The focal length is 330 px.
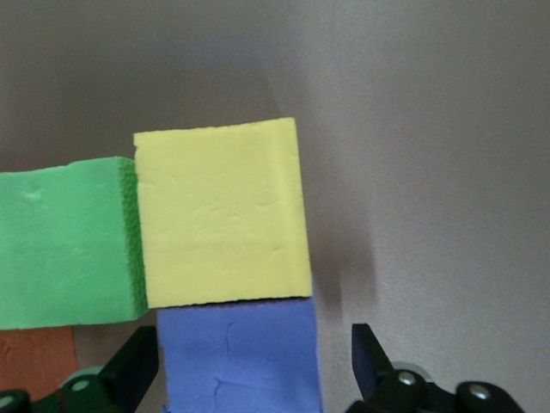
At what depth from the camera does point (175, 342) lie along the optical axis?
0.121 m

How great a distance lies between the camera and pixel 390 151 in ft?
0.572

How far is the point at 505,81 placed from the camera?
0.170 m

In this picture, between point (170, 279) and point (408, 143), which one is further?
point (408, 143)

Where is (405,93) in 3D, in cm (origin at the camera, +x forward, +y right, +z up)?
(17.4, 6.7, 6.0)

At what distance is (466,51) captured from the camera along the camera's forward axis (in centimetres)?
17.1

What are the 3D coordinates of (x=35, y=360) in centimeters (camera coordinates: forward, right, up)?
(15.6, -11.4, -7.2)

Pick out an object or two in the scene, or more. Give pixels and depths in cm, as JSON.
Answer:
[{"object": "green block", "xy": [64, 253], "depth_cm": 12.3}, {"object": "purple block", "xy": [240, 356], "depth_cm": 12.0}, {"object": "yellow block", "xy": [221, 214], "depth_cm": 11.8}]

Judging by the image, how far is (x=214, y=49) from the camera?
0.181 m

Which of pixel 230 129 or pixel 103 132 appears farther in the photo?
pixel 103 132

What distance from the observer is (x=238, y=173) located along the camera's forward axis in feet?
0.387

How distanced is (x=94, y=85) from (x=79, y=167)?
89 mm

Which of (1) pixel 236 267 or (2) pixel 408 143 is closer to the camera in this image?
(1) pixel 236 267

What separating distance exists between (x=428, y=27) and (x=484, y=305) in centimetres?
14.8

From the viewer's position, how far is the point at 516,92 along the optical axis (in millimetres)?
170

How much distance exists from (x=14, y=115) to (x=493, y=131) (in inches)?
10.42

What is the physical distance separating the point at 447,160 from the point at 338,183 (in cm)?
5.8

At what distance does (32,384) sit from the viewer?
0.497ft
